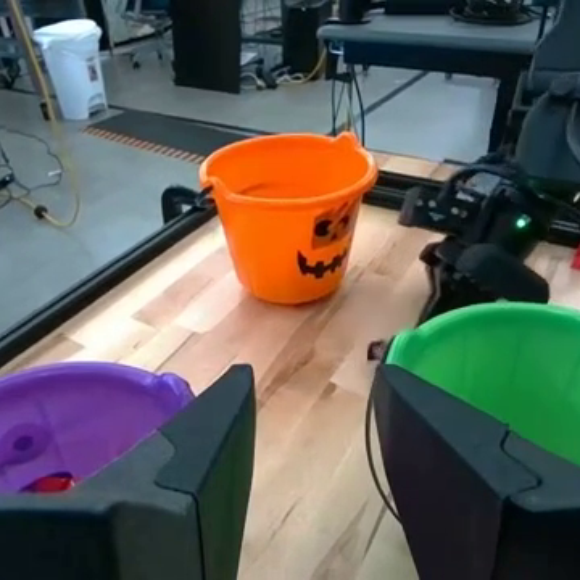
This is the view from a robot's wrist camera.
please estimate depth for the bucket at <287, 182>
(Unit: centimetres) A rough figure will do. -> The bucket at <287, 182> sits about 57 centimetres away.
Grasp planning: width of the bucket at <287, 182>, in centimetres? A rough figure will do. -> It's about 14 centimetres across.
